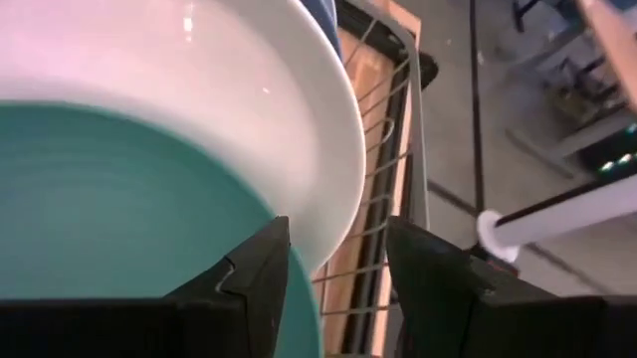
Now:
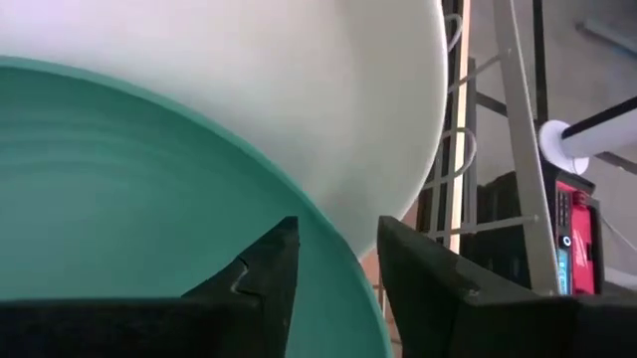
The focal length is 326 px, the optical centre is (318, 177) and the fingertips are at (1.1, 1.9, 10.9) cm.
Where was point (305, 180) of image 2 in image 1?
[277, 204]
